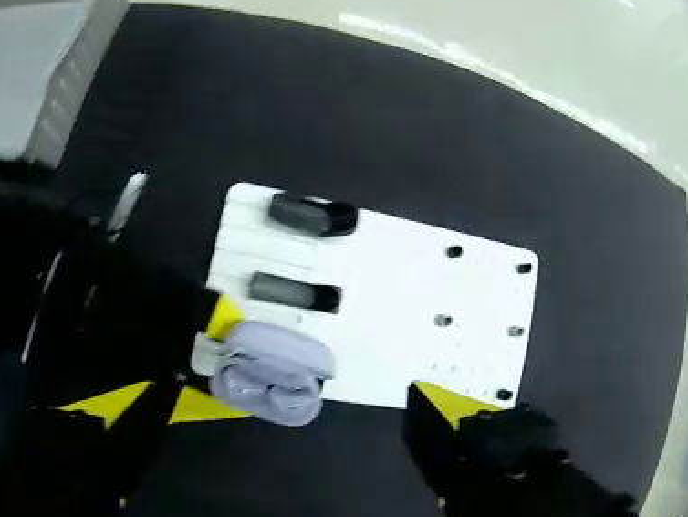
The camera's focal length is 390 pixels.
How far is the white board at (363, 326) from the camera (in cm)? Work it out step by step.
Physical size ~ 15.6 cm
Endpoints: (347, 401), (389, 215)
Size in pixels = sqrt((389 - 347)**2 + (401 - 215)**2) = 191 px
Distance = focal length * physical size / size in pixels = 390 * 15.6 / 191 = 31.9 cm
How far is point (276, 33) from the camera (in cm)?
33.9
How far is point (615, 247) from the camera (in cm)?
33.6
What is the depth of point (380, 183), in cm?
32.3
